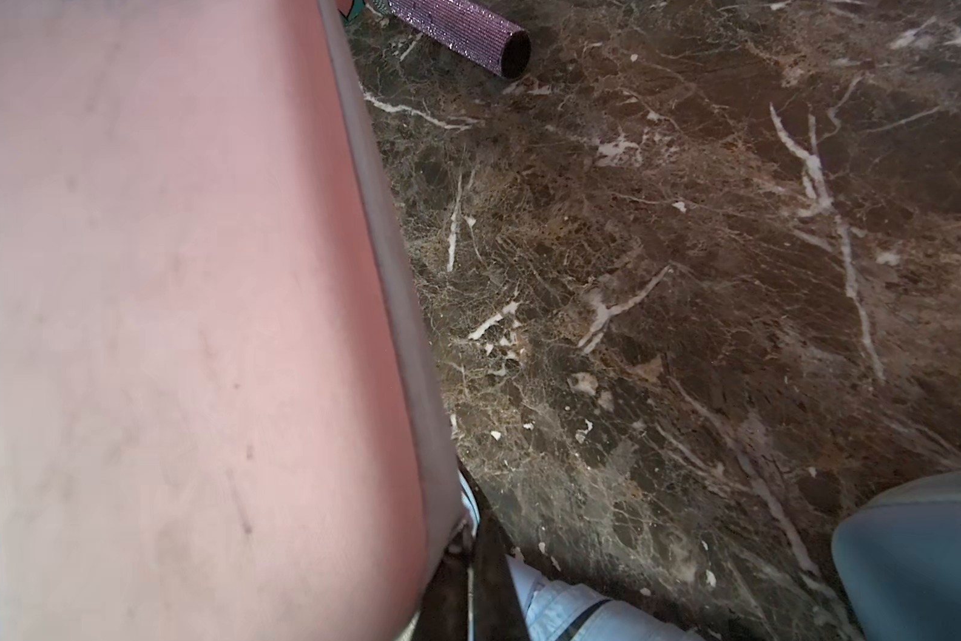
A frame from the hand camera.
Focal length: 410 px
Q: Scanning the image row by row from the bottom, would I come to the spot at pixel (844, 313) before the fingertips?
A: No.
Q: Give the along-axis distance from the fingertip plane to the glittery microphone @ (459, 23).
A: 14.2 inches from the fingertips.
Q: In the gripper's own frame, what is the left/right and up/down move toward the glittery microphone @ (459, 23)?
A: Move the gripper 0.3 inches left and 5.6 inches up.
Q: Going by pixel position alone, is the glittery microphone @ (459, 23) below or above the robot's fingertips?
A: In the picture, the glittery microphone @ (459, 23) is above the robot's fingertips.
